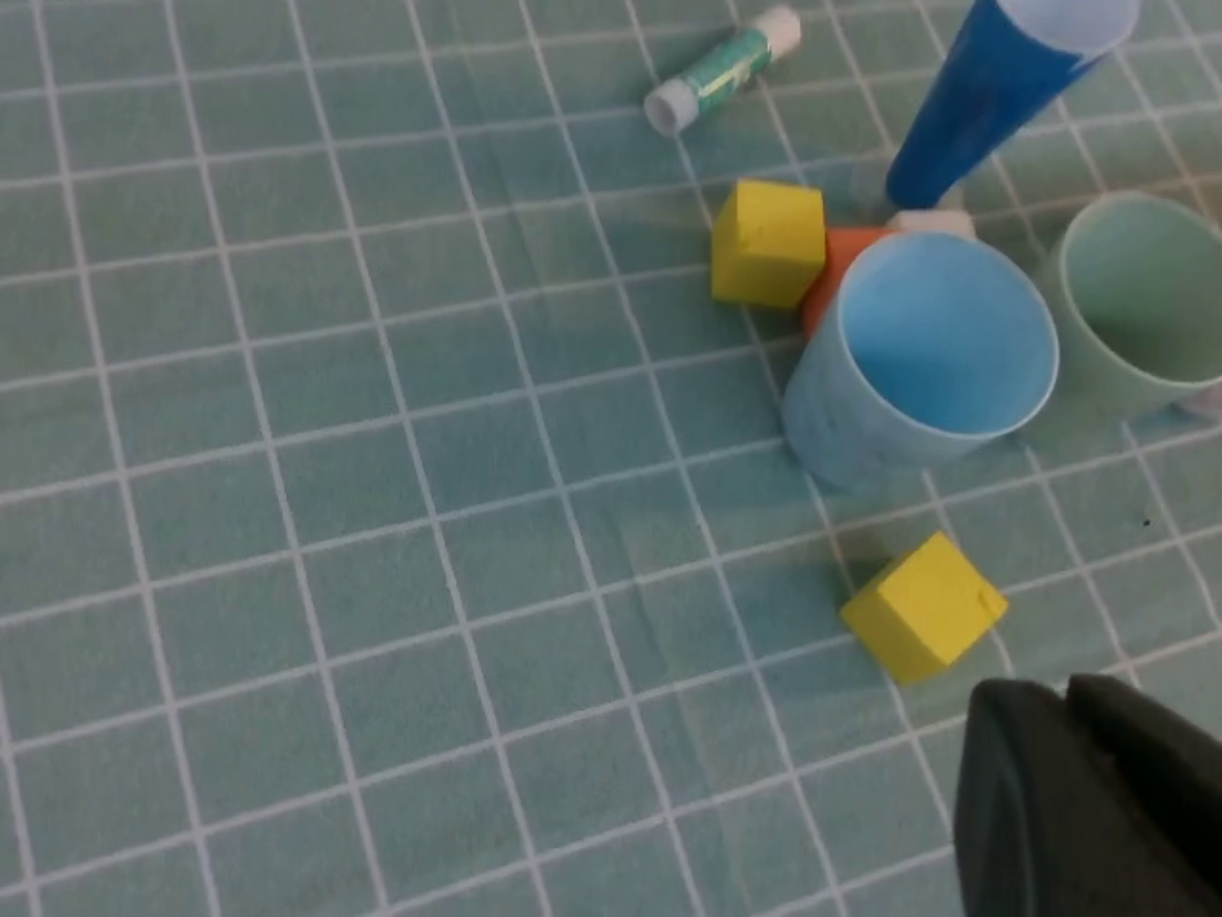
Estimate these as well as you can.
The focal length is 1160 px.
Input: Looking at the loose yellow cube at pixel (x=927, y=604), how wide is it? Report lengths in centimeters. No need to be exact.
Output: 5 cm
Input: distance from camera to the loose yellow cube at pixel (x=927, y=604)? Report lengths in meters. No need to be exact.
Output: 0.39 m
